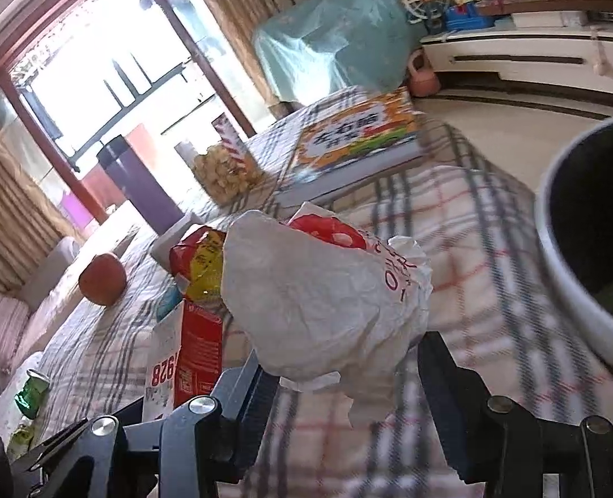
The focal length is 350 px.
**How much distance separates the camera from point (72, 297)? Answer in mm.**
Point (72, 297) sits about 1351 mm away.

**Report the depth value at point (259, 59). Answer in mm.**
About 2171 mm from the camera.

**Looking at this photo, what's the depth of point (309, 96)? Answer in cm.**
195.5 cm from the camera.

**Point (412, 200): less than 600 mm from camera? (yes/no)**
Yes.

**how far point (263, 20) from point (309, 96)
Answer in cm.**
That's roughly 84.1 cm.

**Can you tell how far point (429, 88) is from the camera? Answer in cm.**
It's 163.6 cm away.

